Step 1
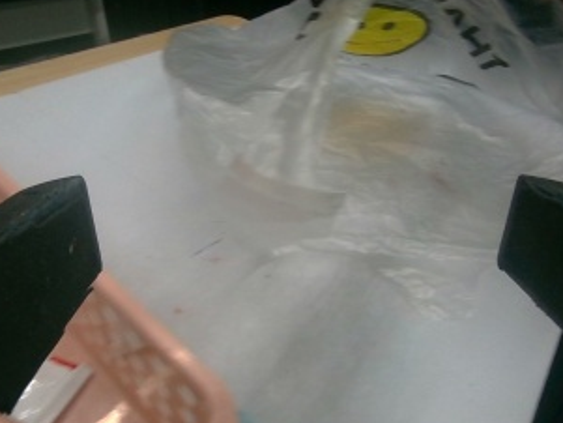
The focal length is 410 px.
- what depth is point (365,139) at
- approx. 39.4cm
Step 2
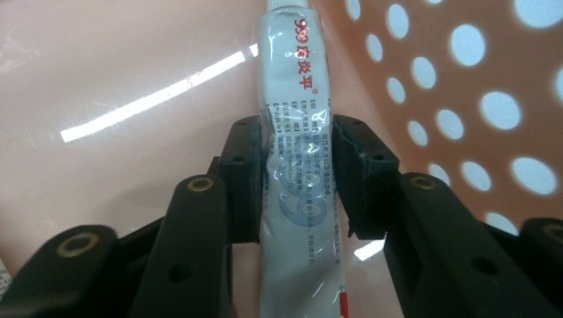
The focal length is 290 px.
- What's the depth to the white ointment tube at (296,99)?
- approx. 9.5cm
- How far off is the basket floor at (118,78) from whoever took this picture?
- approx. 10.6cm
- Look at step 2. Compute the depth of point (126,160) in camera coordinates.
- approx. 10.6cm
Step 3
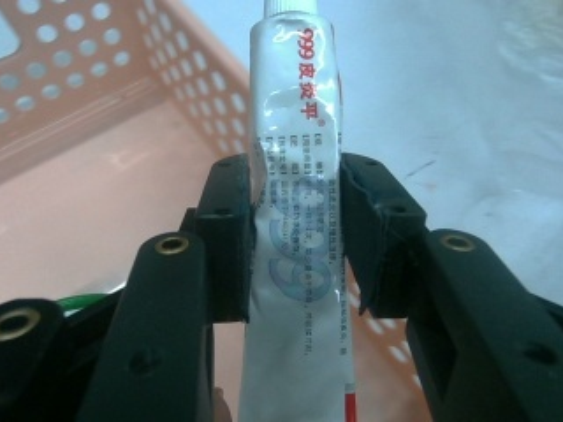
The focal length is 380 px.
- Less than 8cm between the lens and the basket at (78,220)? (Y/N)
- N
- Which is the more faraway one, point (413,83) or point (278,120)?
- point (413,83)
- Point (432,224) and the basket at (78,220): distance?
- approx. 19.6cm
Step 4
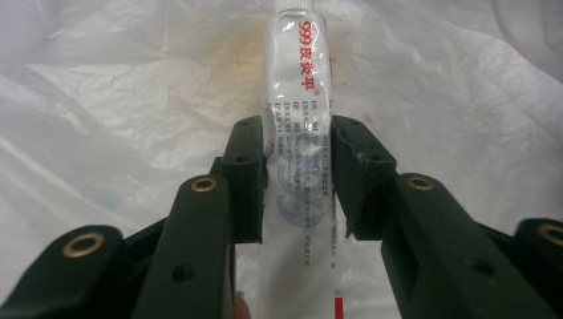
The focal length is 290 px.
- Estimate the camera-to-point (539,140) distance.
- approx. 19.5cm
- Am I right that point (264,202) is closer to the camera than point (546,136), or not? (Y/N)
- Y
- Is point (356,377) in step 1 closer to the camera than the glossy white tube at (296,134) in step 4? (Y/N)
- N
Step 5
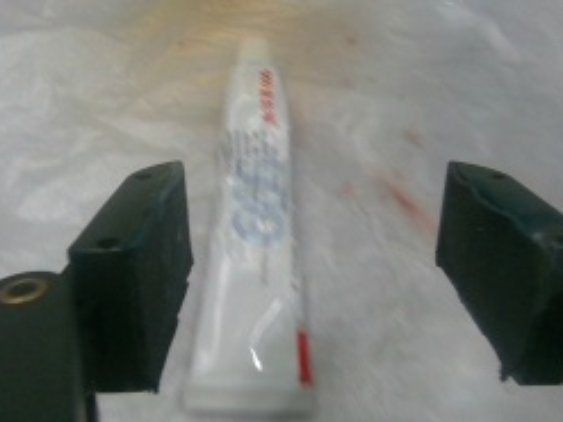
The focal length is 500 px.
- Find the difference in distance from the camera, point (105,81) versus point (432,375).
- approx. 5.4cm
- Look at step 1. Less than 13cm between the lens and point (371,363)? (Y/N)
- N
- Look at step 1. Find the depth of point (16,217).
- approx. 6.3cm
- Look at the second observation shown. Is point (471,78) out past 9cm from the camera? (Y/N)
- N
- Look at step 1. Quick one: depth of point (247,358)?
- approx. 21.5cm
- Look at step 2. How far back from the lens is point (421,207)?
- approx. 6.6cm
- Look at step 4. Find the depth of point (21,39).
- approx. 21.3cm
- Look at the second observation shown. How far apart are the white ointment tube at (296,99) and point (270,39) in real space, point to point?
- approx. 2.2cm
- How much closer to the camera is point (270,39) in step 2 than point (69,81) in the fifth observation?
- 9.6cm
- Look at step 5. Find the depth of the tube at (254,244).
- approx. 15.0cm
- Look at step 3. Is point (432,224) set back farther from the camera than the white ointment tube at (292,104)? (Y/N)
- Y
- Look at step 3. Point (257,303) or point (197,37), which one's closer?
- point (257,303)
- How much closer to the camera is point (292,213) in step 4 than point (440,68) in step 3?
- 17.2cm
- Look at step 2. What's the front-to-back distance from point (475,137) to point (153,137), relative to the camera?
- approx. 3.8cm
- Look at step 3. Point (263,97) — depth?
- approx. 9.9cm
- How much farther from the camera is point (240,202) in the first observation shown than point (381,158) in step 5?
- 12.5cm
